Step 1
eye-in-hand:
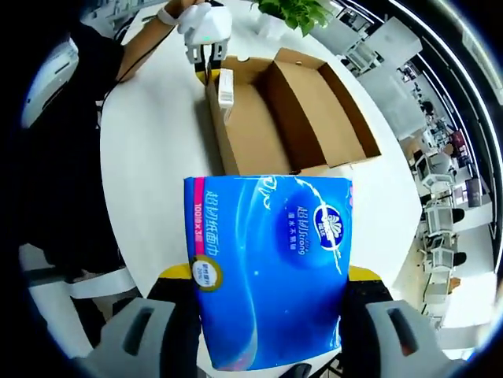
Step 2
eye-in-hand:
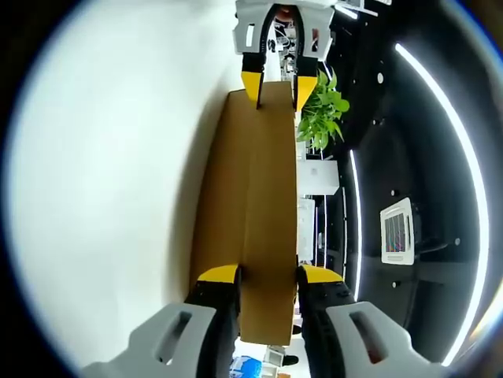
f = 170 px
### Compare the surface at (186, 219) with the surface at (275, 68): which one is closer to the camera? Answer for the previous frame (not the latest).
The surface at (186, 219).

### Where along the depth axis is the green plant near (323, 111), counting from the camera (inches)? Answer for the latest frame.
23.4 inches.

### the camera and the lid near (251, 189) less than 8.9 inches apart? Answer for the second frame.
Yes.

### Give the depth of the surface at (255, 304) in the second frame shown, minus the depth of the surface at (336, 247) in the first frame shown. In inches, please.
1.3 inches.

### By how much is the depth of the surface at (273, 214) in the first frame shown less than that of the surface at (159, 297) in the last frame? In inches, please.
0.8 inches.

